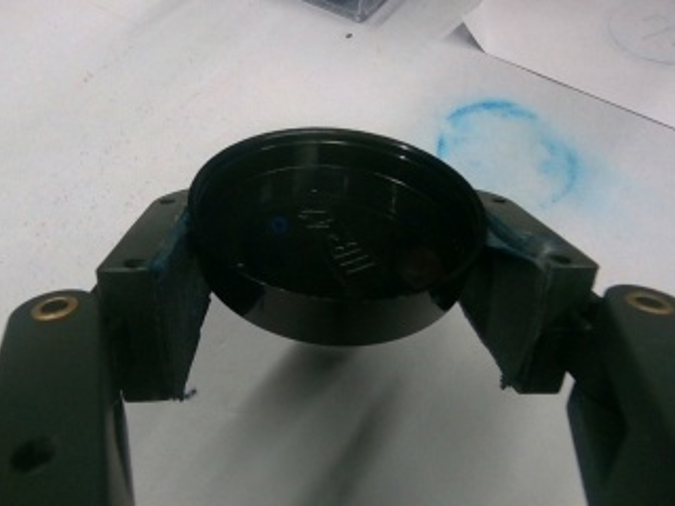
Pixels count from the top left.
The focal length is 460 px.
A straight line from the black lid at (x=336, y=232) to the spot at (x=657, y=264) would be 102 mm long.
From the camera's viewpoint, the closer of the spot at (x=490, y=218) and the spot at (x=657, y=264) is the spot at (x=490, y=218).
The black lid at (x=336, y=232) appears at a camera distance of 101 mm.
